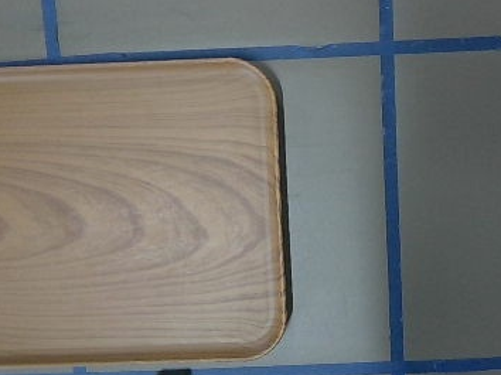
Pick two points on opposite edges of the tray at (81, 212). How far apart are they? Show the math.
Real size ≈ 22.7 cm
Opposite edges: (76, 65), (84, 363)
Apparent size = √((84 - 76)² + (363 - 65)²) = 298 px
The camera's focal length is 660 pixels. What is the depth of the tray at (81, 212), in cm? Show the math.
Depth = focal length · real size / apparent size = 660 · 22.7 / 298 = 50.3 cm
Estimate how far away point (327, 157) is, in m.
0.485
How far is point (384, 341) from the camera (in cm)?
49.8
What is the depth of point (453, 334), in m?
0.497
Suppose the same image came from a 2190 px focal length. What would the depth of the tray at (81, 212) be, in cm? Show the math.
Depth = focal length · real size / apparent size = 2190 · 22.7 / 298 = 166.8 cm
